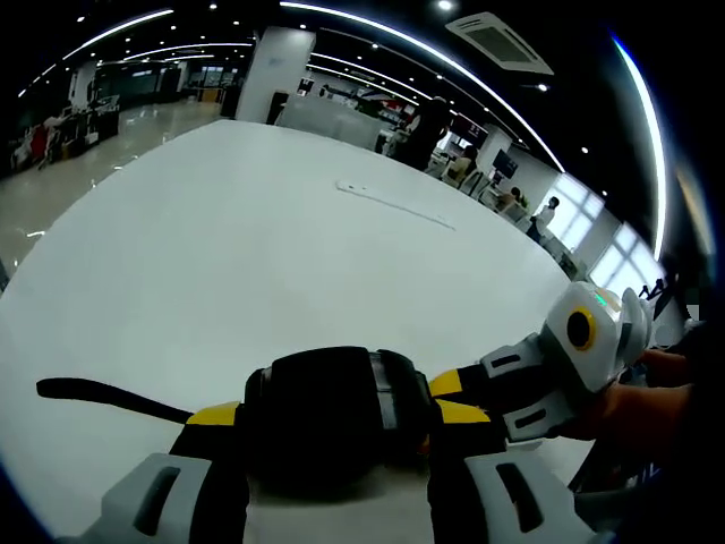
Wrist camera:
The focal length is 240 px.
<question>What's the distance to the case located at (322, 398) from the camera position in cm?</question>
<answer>7.3 cm</answer>
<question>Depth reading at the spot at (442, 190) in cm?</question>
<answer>80.8 cm</answer>
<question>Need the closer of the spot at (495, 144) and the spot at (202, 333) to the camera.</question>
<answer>the spot at (202, 333)</answer>
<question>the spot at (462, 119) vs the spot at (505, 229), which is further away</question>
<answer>the spot at (462, 119)</answer>
